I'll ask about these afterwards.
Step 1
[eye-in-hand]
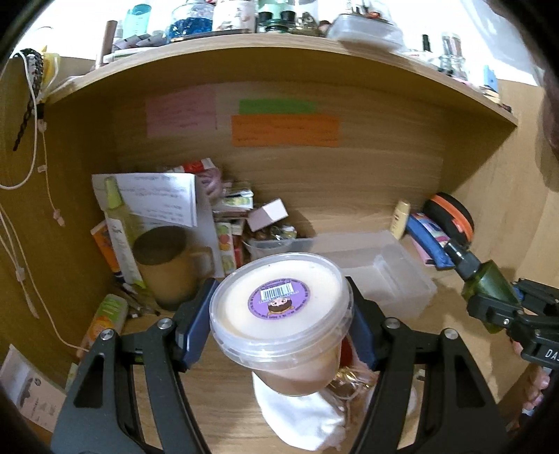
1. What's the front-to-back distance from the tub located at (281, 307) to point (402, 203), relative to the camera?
353 mm
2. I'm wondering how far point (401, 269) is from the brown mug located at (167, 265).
368 mm
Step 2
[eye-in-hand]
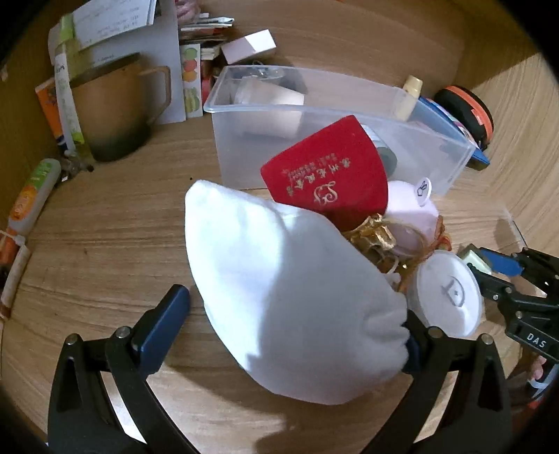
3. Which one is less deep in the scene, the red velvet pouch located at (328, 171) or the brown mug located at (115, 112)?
The red velvet pouch
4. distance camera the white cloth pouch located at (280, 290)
76 mm
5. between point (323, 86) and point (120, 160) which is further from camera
Point (323, 86)
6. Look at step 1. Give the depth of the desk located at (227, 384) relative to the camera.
208 mm
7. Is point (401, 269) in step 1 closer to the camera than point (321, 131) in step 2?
No
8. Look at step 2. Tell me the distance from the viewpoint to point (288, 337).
69 mm
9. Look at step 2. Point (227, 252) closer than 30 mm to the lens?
No
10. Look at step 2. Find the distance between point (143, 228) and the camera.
138 mm
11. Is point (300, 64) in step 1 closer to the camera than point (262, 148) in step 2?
No
